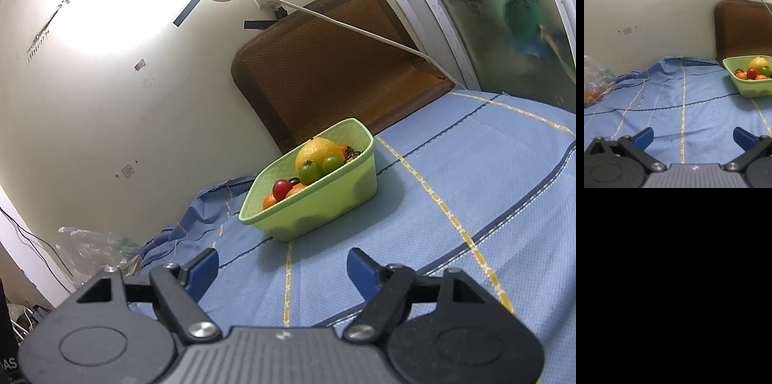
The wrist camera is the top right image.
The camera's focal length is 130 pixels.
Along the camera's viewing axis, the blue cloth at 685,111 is 26.9 centimetres out.
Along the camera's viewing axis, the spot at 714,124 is 21.8 centimetres out.
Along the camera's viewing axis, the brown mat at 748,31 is 42.1 centimetres out.
